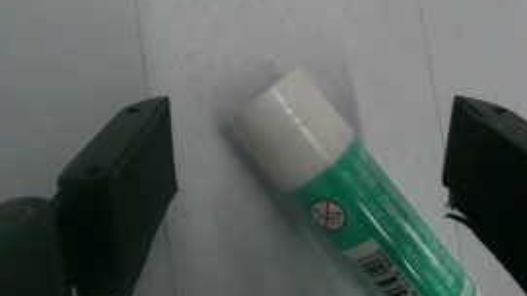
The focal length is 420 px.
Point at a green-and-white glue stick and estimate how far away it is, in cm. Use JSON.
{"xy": [366, 213], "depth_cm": 11.5}
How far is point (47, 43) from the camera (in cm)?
12.8
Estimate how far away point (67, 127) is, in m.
0.13
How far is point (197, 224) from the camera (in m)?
0.13
